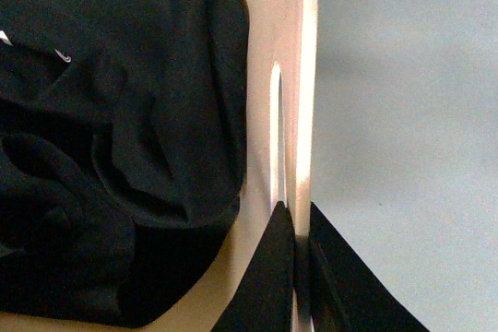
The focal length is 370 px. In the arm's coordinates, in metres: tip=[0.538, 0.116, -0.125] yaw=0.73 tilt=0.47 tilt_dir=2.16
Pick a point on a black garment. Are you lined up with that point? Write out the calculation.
Black garment: pixel (102, 124)
Where the gripper would land: (244, 139)
Error right in the image ≈ -0.094 m
Error up in the image ≈ 0.015 m
Image right, in the arm's axes = (cos(yaw), sin(yaw)) = (cos(0.73), sin(0.73)) = (0.745, 0.667)
Image up, in the arm's axes = (-sin(yaw), cos(yaw)) = (-0.667, 0.745)
Move = error right × image right + error up × image up = -0.094 × (0.745, 0.667) + 0.015 × (-0.667, 0.745) = (-0.080, -0.052) m
Goal = tip + move = (0.538, 0.116) + (-0.080, -0.052) = (0.458, 0.064) m
Length of the move = √((-0.080)² + (-0.052)²) = 0.095 m
Lined up (within 0.02 m)? 0.095 ≥ 0.02, so no
